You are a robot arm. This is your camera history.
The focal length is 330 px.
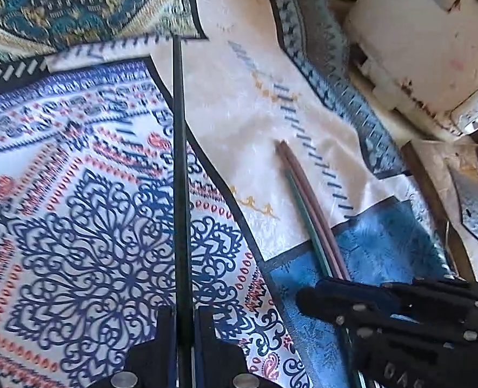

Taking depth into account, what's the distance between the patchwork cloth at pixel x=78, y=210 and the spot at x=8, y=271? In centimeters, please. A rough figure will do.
about 6 cm
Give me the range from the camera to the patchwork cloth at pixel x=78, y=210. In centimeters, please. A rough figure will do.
about 18 cm
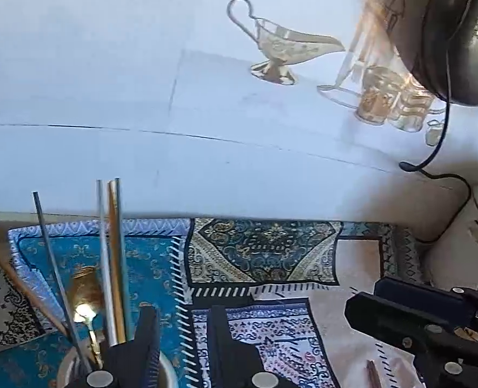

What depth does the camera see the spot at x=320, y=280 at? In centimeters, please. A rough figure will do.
about 49 cm
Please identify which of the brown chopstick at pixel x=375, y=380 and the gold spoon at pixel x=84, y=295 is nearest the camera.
the gold spoon
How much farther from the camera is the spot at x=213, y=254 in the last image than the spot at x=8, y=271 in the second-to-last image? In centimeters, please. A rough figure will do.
31 cm
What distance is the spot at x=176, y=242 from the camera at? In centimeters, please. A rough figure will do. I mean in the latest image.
about 43 cm
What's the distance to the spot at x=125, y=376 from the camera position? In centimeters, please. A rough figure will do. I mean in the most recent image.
about 7 cm
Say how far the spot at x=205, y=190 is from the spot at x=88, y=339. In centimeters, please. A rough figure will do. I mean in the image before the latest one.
about 12 cm
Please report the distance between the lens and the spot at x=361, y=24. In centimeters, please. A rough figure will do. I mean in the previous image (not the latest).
about 37 cm
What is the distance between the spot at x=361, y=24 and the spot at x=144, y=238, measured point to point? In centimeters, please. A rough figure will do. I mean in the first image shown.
about 38 cm
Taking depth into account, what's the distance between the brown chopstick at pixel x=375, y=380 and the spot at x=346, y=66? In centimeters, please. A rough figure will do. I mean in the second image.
about 39 cm
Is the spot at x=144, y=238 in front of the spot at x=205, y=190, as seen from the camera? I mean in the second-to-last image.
yes
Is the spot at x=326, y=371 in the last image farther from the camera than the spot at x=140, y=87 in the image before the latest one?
yes
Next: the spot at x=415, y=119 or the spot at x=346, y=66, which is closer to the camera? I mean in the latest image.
the spot at x=346, y=66
